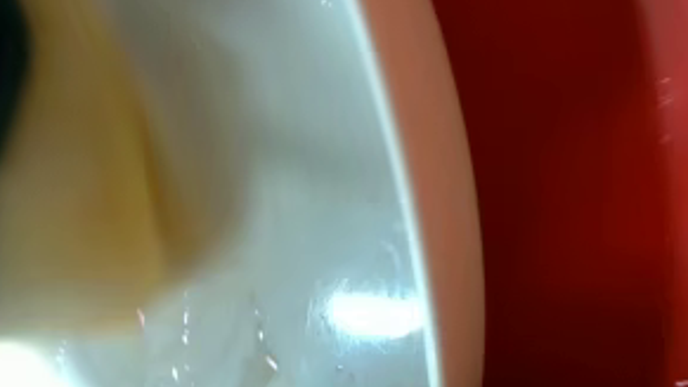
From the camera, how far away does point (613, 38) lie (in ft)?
0.234

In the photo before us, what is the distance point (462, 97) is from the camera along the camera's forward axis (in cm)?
8.5

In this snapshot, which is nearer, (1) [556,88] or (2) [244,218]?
(1) [556,88]

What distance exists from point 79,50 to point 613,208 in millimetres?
82

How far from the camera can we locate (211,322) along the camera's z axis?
12.1 cm

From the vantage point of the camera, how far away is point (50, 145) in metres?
0.120

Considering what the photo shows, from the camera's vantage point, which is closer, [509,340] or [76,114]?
[509,340]

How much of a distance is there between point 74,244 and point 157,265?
12 millimetres

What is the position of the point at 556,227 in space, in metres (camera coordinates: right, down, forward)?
(0.023, 0.004, 0.081)

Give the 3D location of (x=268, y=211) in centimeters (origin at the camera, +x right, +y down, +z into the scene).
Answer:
(-1.0, 0.2, 10.6)

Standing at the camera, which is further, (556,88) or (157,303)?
(157,303)

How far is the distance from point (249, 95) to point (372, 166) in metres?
0.021

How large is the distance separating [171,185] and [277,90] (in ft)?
0.092

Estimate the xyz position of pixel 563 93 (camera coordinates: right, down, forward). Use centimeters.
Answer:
(2.3, -1.0, 7.6)

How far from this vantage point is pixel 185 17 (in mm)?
106

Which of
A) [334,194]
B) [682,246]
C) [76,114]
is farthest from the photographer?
[76,114]

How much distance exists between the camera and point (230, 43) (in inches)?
4.01

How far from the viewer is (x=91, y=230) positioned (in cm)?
12.1

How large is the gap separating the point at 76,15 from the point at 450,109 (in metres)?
0.063

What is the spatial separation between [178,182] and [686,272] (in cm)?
7.3

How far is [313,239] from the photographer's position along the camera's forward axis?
10.2 cm

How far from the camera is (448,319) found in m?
0.079

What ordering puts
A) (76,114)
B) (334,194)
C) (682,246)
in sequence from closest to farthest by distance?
(682,246) < (334,194) < (76,114)
